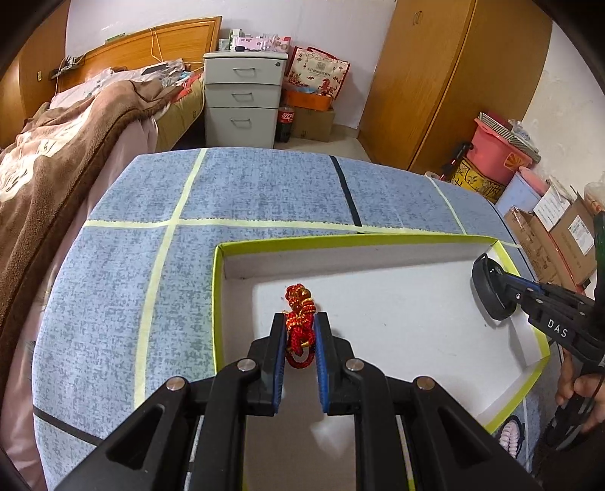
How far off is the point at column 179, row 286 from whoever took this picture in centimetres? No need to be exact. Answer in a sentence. By my estimate, the point at column 179, row 286 is 14 cm from the camera.
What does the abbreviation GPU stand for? Graphics processing unit
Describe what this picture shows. A bedroom with a bed, a drawer cabinet and a wardrobe is seen behind a blue-covered table, where black gripper jaws are around a red knotted cord above a white box with yellow-green edges, and a hand holds another black device at the right.
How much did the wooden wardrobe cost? The photo can't show what the wardrobe cost.
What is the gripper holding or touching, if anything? A red and gold knotted cord
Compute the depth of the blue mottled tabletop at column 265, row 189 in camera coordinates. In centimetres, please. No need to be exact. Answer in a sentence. The camera sees the blue mottled tabletop at column 265, row 189 at a depth of 21 cm.
